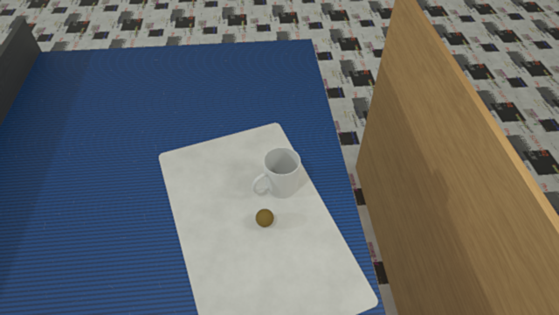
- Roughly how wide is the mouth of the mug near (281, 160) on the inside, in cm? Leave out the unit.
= 8.3
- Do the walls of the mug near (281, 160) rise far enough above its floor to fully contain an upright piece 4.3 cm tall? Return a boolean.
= true
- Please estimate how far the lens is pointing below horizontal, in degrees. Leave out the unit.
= 49
